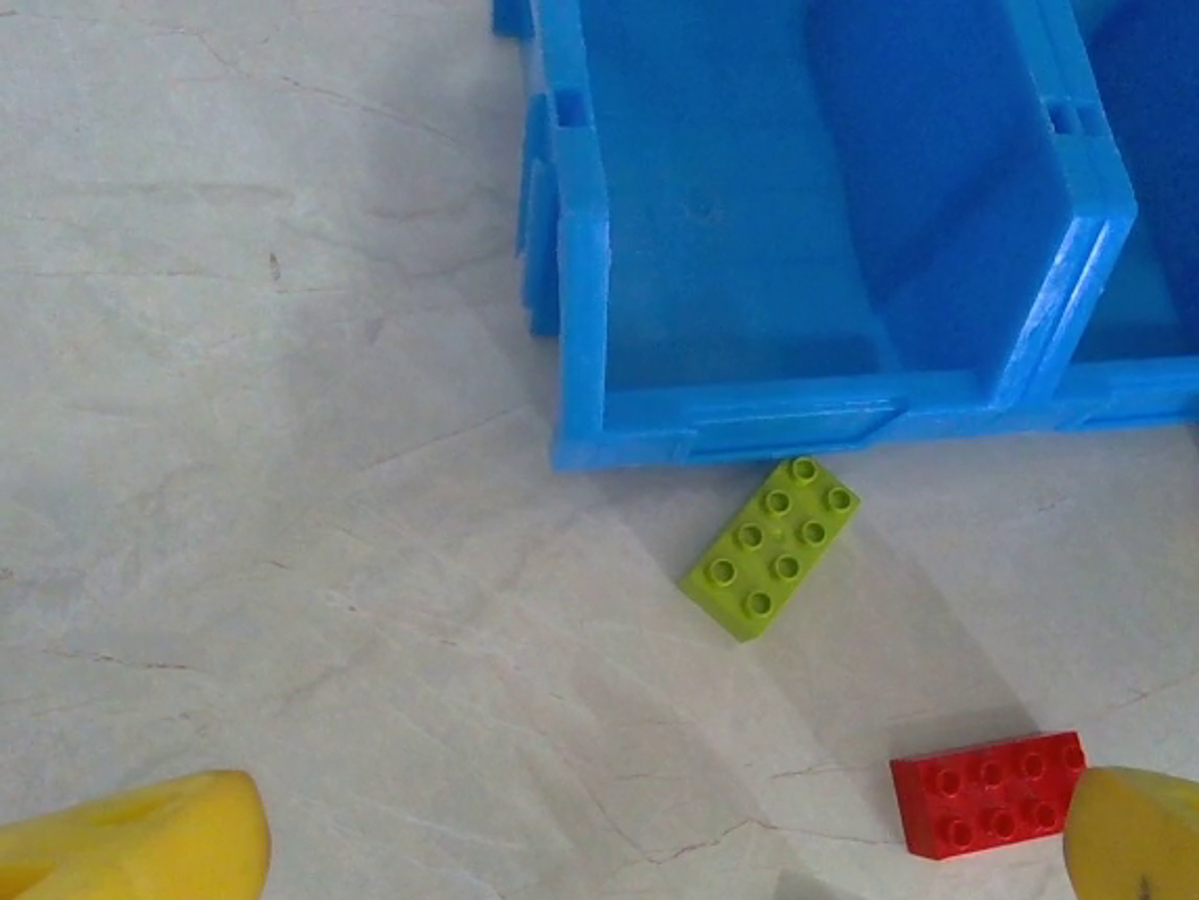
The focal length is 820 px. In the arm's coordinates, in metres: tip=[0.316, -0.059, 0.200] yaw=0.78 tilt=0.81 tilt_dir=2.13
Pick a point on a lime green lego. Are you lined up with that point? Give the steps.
Lime green lego: pixel (760, 559)
Going straight down, the gripper lands at: (535, 797)
Offset right in the image ≈ 0.070 m
Offset up in the image ≈ 0.075 m
Image right, in the arm's axes = (cos(yaw), sin(yaw)) = (cos(0.78), sin(0.78)) = (0.711, 0.703)
Image up, in the arm's axes = (-sin(yaw), cos(yaw)) = (-0.703, 0.711)
Move = offset right × image right + offset up × image up = 0.070 × (0.711, 0.703) + 0.075 × (-0.703, 0.711) = (-0.003, 0.103) m
Target = tip + move = (0.316, -0.059) + (-0.003, 0.103) = (0.313, 0.044) m
Length of the move = √((-0.003)² + 0.103²) = 0.103 m
Lined up (within 0.02 m)? 0.103 ≥ 0.02, so no
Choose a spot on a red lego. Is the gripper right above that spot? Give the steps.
Red lego: pixel (969, 800)
Going straight down, the gripper lands at: (535, 797)
Offset right in the image ≈ 0.141 m
Offset up in the image ≈ -0.003 m
Image right, in the arm's axes = (cos(yaw), sin(yaw)) = (cos(0.78), sin(0.78)) = (0.711, 0.703)
Image up, in the arm's axes = (-sin(yaw), cos(yaw)) = (-0.703, 0.711)
Move = offset right × image right + offset up × image up = 0.141 × (0.711, 0.703) + (-0.003) × (-0.703, 0.711) = (0.102, 0.097) m
Target = tip + move = (0.316, -0.059) + (0.102, 0.097) = (0.418, 0.038) m
Length of the move = √(0.102² + 0.097²) = 0.141 m
Lined up (within 0.02 m)? 0.141 ≥ 0.02, so no
